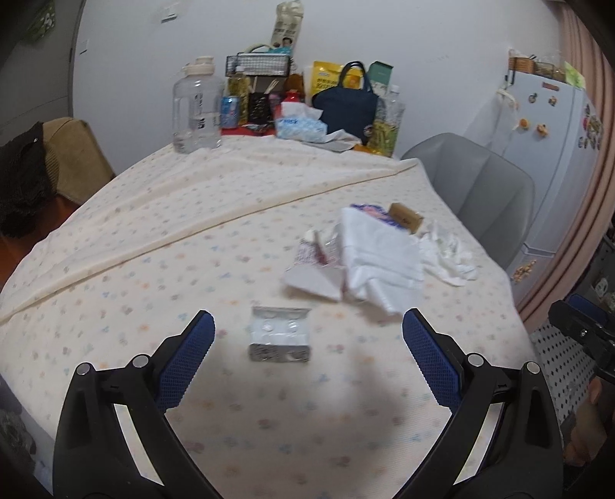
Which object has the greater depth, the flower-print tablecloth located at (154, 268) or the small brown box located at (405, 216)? small brown box
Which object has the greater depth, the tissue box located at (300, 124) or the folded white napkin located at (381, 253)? tissue box
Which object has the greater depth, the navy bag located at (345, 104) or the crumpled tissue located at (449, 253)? navy bag
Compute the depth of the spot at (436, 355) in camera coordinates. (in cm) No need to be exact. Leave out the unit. 7
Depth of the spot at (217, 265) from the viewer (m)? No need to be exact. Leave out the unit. 0.22
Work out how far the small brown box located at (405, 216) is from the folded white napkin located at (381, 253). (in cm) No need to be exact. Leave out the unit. 13
